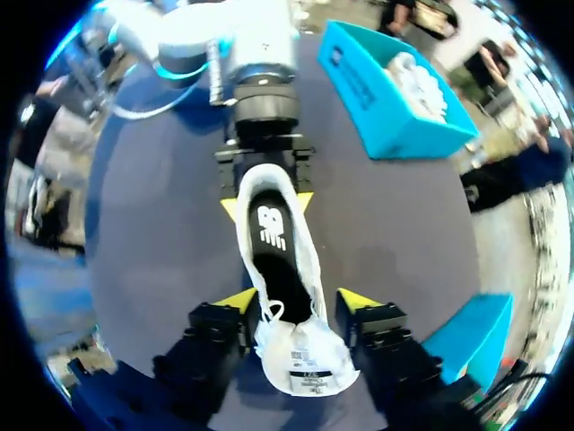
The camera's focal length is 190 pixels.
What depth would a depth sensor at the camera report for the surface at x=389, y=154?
32.8 centimeters

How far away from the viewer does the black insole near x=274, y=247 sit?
23.6 centimeters

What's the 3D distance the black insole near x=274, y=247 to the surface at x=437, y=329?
41.7 centimeters

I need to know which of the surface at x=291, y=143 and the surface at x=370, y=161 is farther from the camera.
the surface at x=370, y=161

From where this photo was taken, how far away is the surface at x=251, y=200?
24.2 centimeters

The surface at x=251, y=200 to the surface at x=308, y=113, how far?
22.8 centimeters

